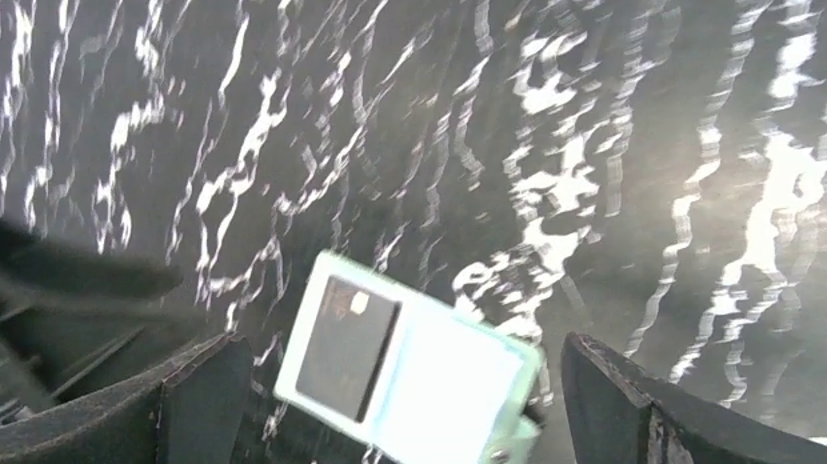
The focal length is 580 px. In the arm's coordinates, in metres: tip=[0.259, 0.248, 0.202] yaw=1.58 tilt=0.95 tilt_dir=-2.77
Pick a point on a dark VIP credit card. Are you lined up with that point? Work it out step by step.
Dark VIP credit card: pixel (351, 334)
Going straight down, the gripper lands at: (566, 303)
Gap right in the picture: about -0.133 m
Gap up in the picture: about -0.021 m
Picture right, in the arm's axes = (cos(yaw), sin(yaw)) = (cos(1.58), sin(1.58)) = (-0.009, 1.000)
Picture up, in the arm's axes = (-sin(yaw), cos(yaw)) = (-1.000, -0.009)
Move = gap right * picture right + gap up * picture up = -0.133 * (-0.009, 1.000) + (-0.021) * (-1.000, -0.009) = (0.022, -0.133) m
New position = tip + move = (0.259, 0.248) + (0.022, -0.133) = (0.281, 0.115) m
Length of the move = sqrt(0.022^2 + (-0.133)^2) = 0.135 m
Lined up (within 0.02 m)? 0.135 >= 0.02, so no
